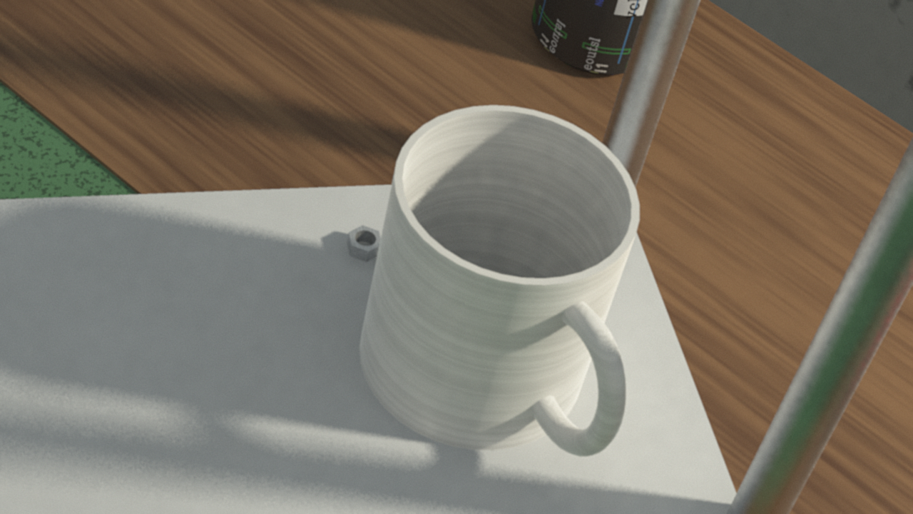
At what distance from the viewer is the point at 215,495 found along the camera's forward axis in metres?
0.639

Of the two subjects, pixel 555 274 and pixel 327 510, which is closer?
pixel 327 510

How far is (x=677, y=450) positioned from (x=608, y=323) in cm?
6.6

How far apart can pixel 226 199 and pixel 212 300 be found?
5.6 centimetres

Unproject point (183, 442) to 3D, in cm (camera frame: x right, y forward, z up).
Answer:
(-10.1, 65.3, -6.8)

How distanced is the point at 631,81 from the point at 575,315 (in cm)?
15.8

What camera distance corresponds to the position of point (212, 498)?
63.8 centimetres

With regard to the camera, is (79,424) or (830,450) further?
(830,450)

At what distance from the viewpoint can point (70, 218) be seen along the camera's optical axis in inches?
28.25

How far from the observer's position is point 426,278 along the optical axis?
620 millimetres

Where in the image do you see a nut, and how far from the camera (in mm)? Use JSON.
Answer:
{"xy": [365, 237], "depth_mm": 735}

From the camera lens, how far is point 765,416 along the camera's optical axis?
2.386 feet

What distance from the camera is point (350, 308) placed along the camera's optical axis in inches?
27.99

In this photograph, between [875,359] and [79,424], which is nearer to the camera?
[79,424]

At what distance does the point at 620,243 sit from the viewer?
0.648 meters

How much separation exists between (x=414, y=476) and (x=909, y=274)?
0.206m

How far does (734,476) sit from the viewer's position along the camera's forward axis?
703 millimetres

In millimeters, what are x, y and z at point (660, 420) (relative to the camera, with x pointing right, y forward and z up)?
(81, 699, -64)
